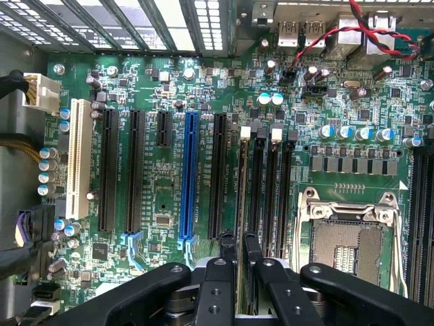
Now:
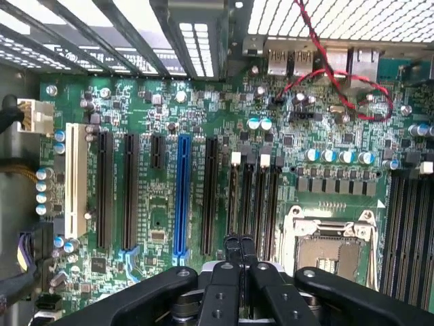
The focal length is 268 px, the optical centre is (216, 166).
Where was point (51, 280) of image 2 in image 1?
[49, 266]
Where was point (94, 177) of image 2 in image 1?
[98, 157]
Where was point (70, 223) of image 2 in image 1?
[72, 203]
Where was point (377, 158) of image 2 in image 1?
[397, 136]
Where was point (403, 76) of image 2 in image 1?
[421, 49]
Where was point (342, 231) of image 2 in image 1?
[361, 215]
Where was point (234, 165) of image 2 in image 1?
[244, 141]
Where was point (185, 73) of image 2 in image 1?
[194, 49]
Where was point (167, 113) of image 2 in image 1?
[175, 90]
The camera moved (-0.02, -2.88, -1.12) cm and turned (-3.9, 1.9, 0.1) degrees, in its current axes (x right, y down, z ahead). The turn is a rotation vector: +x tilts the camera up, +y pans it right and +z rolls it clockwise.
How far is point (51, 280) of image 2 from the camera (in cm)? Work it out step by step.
In image 1: (49, 266)
Lens distortion: small
Without the rotation = (49, 266) rotated by (3.9, -1.9, -0.1) degrees = (41, 248)
Disparity in y = 248 - 280 = -32 px
Pixels from centre = 248 - 166 = 82 px
Depth = (focal length * move down - pixels from centre * move ahead) / disparity = (268 * (-2.88) - 82 * (-1.12)) / (-32) = (-771.84 - (-91.84)) / (-32) = -680 / (-32) = 21.2 cm
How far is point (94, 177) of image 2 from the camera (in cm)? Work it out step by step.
In image 1: (98, 157)
Lens distortion: small
Without the rotation = (98, 157) rotated by (3.9, -1.9, -0.1) degrees = (87, 139)
Disparity in y = 139 - 177 = -38 px
Pixels from centre = 139 - 166 = -27 px
Depth = (focal length * move down - pixels from centre * move ahead) / disparity = (268 * (-2.88) - (-27) * (-1.12)) / (-38) = (-771.84 - 30.24) / (-38) = -802.08 / (-38) = 21.1 cm
